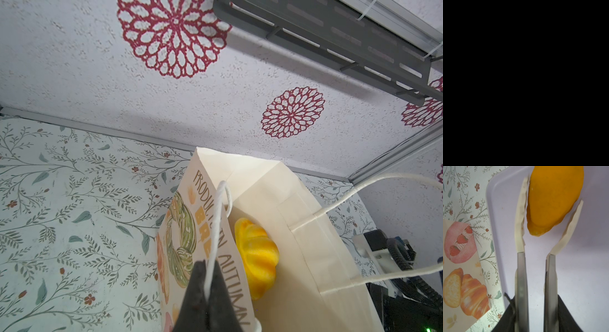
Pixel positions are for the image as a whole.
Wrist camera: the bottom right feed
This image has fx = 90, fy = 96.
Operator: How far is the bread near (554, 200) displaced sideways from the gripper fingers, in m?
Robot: Probably 0.022 m to the right.
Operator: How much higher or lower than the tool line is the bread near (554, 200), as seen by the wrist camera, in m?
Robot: Estimate: 0.084 m up.
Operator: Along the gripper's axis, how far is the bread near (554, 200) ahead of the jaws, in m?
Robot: 0.060 m ahead.
